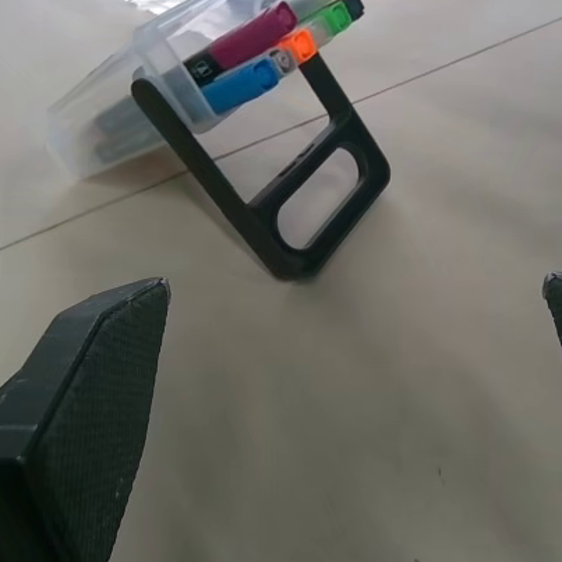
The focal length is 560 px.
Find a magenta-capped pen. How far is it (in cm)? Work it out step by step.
Pixel: (257, 35)
Endpoints: (192, 75), (295, 12)
Size in the image = √((295 - 192)² + (75 - 12)²) = 121 px
Actual size ≈ 3.9 cm
Distance = focal length · actual size / size in the image = 560 · 3.9 / 121 = 18.0 cm
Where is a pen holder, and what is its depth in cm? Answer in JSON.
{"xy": [253, 219], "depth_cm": 19.8}
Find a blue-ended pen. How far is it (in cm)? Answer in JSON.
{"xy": [244, 84], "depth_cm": 17.7}
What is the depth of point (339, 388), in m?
0.172
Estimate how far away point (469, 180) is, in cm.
24.4
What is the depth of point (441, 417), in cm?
16.3
